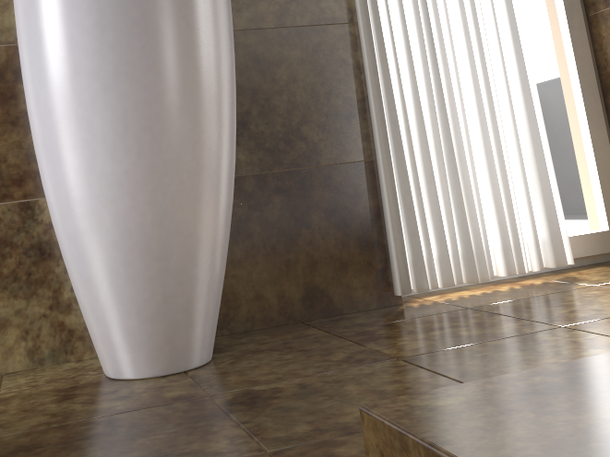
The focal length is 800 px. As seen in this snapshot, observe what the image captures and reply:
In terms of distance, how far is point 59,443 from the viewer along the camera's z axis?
1.20 m

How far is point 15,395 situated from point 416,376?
0.74 metres

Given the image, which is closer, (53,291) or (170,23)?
(170,23)

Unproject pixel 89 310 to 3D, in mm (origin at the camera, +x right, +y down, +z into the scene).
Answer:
(-407, 150, 1556)

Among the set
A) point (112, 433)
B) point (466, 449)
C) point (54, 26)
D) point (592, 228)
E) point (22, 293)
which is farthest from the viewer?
point (592, 228)

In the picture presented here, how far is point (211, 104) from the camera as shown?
4.97ft

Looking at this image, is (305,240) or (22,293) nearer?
(22,293)

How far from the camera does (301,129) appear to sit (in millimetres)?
1982

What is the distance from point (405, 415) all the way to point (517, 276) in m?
1.70

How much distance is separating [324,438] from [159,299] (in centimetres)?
53

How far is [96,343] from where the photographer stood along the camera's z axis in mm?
1586

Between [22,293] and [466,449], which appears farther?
[22,293]

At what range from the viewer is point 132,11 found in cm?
141

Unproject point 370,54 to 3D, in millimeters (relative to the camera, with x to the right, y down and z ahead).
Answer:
(168, -433, 1987)

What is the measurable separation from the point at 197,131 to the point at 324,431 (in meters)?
0.62

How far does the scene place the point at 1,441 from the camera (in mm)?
1242

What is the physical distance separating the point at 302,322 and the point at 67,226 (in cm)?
68

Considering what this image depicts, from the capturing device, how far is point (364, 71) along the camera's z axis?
2.01 meters

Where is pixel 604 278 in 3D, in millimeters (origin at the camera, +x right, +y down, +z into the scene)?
(733, 112, 2096)

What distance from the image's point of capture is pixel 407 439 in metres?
0.64

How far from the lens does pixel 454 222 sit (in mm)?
2082

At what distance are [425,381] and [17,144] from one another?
1031mm

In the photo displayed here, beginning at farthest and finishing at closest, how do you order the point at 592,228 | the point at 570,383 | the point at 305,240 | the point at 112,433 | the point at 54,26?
the point at 592,228, the point at 305,240, the point at 54,26, the point at 112,433, the point at 570,383
